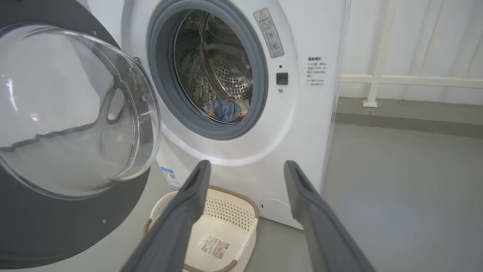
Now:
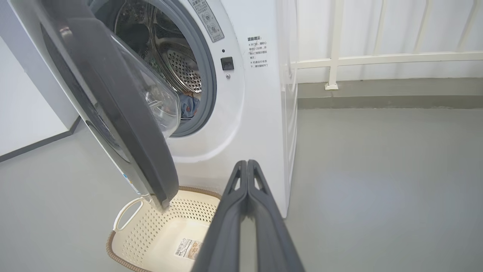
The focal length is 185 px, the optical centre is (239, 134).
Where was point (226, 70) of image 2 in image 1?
[280, 84]
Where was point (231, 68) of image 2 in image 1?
[285, 83]
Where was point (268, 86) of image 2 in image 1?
[320, 104]
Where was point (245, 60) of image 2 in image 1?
[301, 77]
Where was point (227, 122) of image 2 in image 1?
[271, 132]
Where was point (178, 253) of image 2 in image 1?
[203, 249]
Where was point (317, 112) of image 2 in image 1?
[352, 128]
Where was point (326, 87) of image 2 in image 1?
[364, 103]
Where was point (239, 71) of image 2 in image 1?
[292, 87]
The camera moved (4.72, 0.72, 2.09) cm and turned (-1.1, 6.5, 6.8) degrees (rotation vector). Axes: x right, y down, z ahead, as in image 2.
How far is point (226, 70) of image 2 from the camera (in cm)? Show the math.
Match in image 1: (280, 84)
Lens distortion: small
Corrected for the turn = (280, 84) rotated by (1.1, -6.5, -6.8) degrees = (252, 78)
Disparity in x = 252 - 226 = 26 px
Pixels from centre = 252 - 239 = 13 px
Depth = (focal length * move right - pixels from centre * move ahead) / disparity = (185 * 4.72 - 13 * 2.09) / 26 = (873.2 - 27.17) / 26 = 846.03 / 26 = 32.5 cm
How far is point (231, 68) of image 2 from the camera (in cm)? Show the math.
Match in image 1: (285, 83)
Lens distortion: small
Corrected for the turn = (285, 83) rotated by (1.1, -6.5, -6.8) degrees = (257, 76)
Disparity in x = 257 - 231 = 26 px
Pixels from centre = 257 - 239 = 18 px
Depth = (focal length * move right - pixels from centre * move ahead) / disparity = (185 * 4.72 - 18 * 2.09) / 26 = (873.2 - 37.62) / 26 = 835.58 / 26 = 32.1 cm
